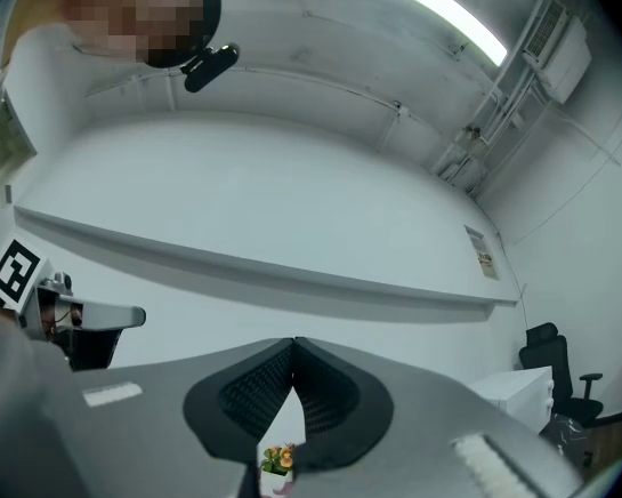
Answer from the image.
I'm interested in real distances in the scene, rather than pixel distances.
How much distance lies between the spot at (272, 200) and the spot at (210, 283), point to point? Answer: 52.8 centimetres
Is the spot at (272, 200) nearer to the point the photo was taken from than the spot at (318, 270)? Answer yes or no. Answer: no
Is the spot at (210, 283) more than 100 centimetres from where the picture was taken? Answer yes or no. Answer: no
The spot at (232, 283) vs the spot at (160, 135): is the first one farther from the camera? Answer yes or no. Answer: no
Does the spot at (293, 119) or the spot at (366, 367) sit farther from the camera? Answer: the spot at (293, 119)
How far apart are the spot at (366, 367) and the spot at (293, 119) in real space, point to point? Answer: 203.3 centimetres
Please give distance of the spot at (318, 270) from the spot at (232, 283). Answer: 41.6 centimetres
